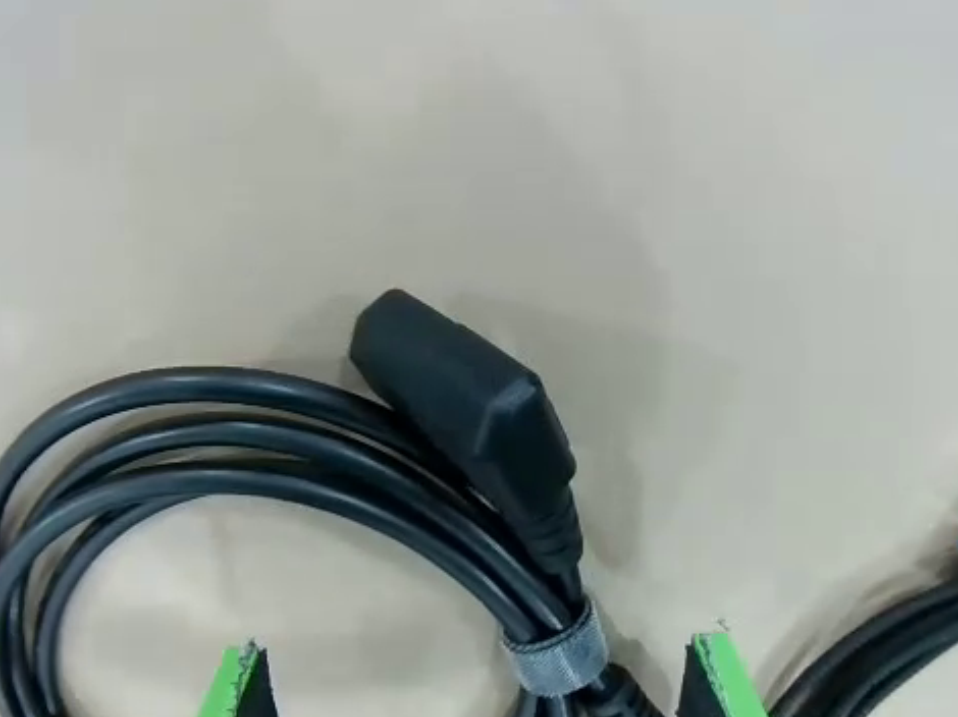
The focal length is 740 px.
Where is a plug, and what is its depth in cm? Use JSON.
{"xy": [471, 398], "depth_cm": 10.9}
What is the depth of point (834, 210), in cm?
13.8
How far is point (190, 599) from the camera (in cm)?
15.8
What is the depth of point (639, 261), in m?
0.140
